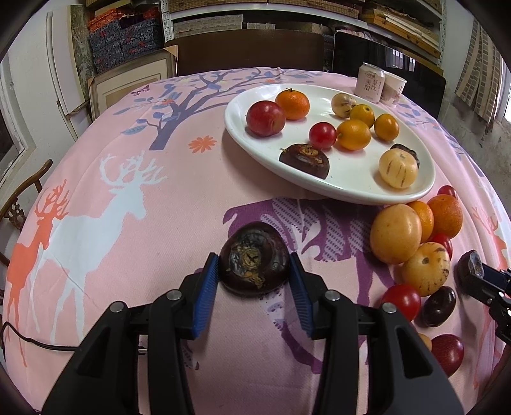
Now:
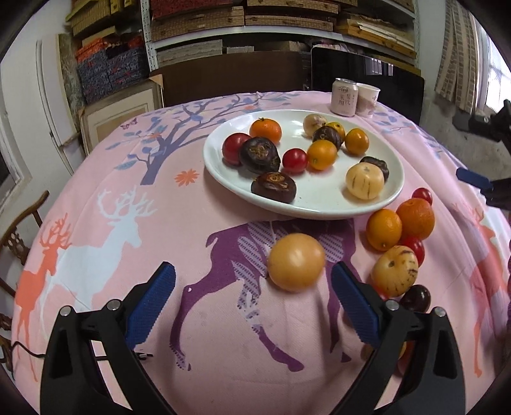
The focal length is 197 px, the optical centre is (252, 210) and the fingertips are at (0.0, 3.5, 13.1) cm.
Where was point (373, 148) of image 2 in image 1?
[402, 136]
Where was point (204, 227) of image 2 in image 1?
[221, 200]
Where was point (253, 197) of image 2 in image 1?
[284, 168]
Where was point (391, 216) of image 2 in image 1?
[425, 209]
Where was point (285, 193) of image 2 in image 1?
[320, 168]
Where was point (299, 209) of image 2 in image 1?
[334, 187]
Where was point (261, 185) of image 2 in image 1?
[293, 156]
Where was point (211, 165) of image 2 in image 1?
[235, 130]
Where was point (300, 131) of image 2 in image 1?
[328, 109]
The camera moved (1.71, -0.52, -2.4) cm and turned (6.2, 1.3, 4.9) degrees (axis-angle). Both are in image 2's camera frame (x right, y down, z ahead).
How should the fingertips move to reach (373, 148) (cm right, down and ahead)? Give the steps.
Match in image 1: (402, 136)
Lens distortion: too large to triangulate
Depth by eye ≈ 24.5 cm
Right of the camera ≈ 18.2 cm
Down from the camera ≈ -9.4 cm
Offset = (right, down, depth) − fingertips = (18.2, -9.4, 24.5) − (0.0, 3.5, 13.1) = (18.2, -12.9, 11.4) cm
Between the fingers? no
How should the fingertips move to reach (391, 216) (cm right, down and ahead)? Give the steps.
Match in image 1: (425, 209)
Lens distortion: too large to triangulate
Depth by eye ≈ 14.0 cm
Right of the camera ≈ 12.1 cm
Down from the camera ≈ 0.5 cm
Offset = (right, down, depth) − fingertips = (12.1, 0.5, 14.0) − (0.0, 3.5, 13.1) = (12.1, -3.0, 0.9) cm
Between the fingers? no
